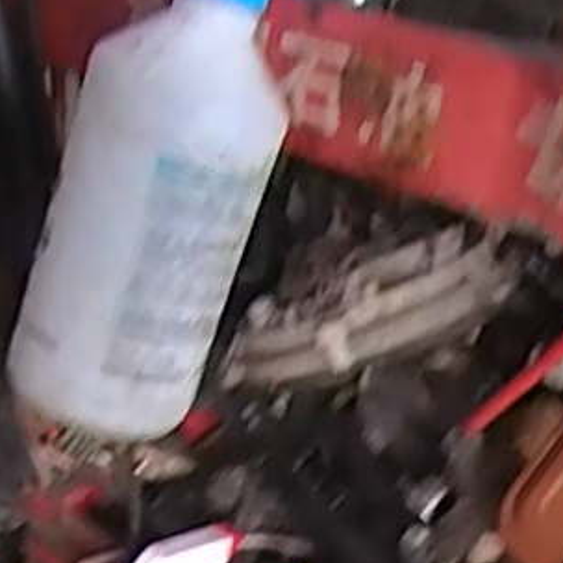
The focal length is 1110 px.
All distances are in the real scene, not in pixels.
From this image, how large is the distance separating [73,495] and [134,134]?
35.8cm

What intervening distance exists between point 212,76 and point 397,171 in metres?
0.074

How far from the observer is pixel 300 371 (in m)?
0.663

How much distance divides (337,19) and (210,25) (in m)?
0.046

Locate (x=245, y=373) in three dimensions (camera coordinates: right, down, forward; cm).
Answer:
(-2.3, 5.8, 70.3)

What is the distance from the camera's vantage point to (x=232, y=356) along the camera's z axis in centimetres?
69.8

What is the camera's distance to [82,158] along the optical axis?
1.273 ft

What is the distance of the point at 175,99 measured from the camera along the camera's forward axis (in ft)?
1.226

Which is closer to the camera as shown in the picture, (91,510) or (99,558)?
(99,558)

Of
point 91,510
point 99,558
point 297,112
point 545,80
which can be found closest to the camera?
point 545,80

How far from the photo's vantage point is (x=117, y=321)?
0.386 m

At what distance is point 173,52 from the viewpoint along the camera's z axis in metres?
0.378

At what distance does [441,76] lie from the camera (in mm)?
383

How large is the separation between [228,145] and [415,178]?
0.068 meters

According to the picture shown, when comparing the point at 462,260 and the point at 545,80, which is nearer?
the point at 545,80

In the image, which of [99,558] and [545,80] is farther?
[99,558]

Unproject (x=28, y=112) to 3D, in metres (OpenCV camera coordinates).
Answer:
(-0.110, -0.072, 0.499)

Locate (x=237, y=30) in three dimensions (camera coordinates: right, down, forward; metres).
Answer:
(-0.014, -0.084, 0.390)

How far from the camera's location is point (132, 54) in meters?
0.378

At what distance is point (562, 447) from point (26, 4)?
30.7cm

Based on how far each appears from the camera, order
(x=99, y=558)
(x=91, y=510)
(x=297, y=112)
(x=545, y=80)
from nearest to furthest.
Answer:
(x=545, y=80) → (x=297, y=112) → (x=99, y=558) → (x=91, y=510)

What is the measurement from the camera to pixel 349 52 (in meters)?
0.398

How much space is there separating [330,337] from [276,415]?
0.129 m
